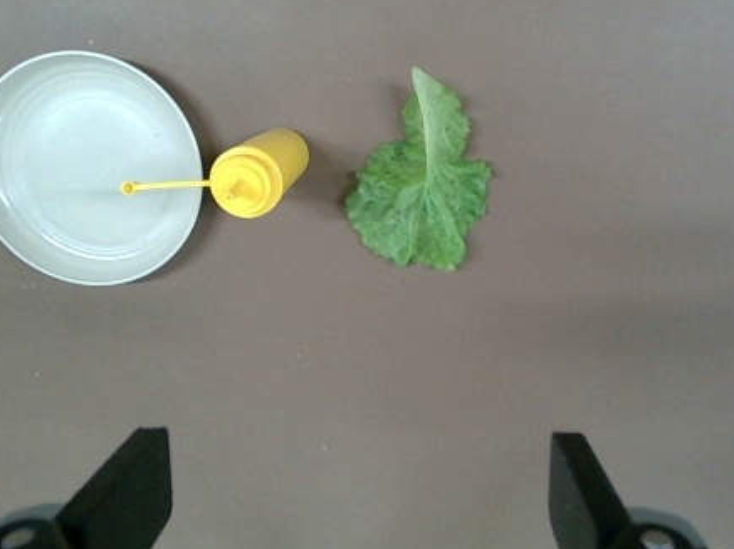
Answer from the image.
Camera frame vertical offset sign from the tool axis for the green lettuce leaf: up
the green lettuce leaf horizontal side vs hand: right
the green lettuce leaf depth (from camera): 55.0 cm
